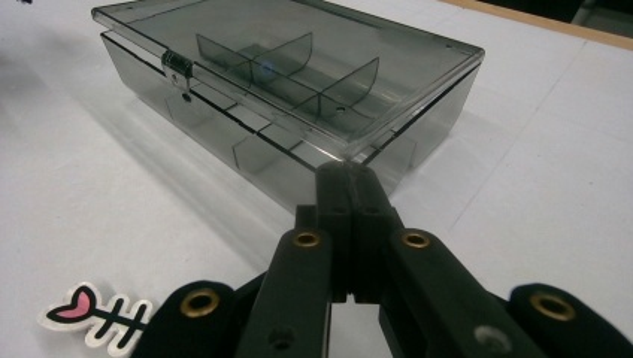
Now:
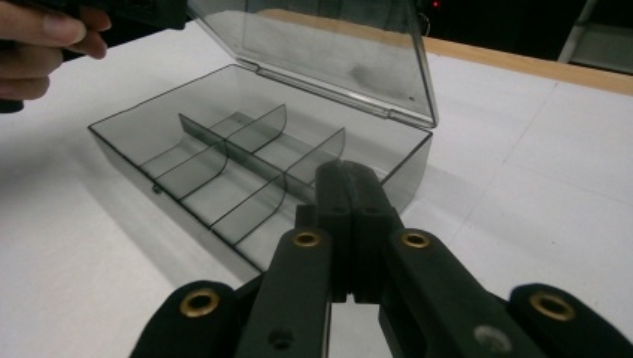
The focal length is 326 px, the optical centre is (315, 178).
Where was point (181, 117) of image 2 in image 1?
[198, 37]
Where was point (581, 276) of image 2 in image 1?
[619, 216]
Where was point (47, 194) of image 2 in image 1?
[49, 108]
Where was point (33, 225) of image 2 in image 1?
[38, 138]
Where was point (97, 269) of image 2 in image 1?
[115, 183]
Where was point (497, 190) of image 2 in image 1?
[532, 133]
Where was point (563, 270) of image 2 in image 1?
[601, 210]
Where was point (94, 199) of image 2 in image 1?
[104, 116]
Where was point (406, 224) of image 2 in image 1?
[442, 159]
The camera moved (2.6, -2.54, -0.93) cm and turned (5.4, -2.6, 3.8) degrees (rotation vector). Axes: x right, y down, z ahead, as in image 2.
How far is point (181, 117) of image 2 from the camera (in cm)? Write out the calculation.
Match in image 1: (198, 37)
Lens distortion: small
With the camera's turn undone = (198, 37) rotated by (-5.4, 2.6, -3.8) degrees = (210, 81)
Disparity in y = 81 − 117 = -36 px
Pixels from centre = 81 − 178 = -97 px
Depth = (focal length × move down − pixels from centre × move ahead) / disparity = (326 × (-2.54) − (-97) × (-0.93)) / (-36) = (-828.04 − 90.21) / (-36) = -918.25 / (-36) = 25.5 cm
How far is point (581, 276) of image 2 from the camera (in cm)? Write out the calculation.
Match in image 1: (619, 216)
Lens distortion: small
With the camera's turn undone = (619, 216) rotated by (-5.4, 2.6, -3.8) degrees = (655, 228)
Disparity in x = 655 − 581 = 74 px
Pixels from centre = 655 − 315 = 340 px
Depth = (focal length × move right − pixels from centre × move ahead) / disparity = (326 × 2.6 − 340 × (-0.93)) / 74 = (847.6 − (-316.2)) / 74 = 1163.8 / 74 = 15.7 cm
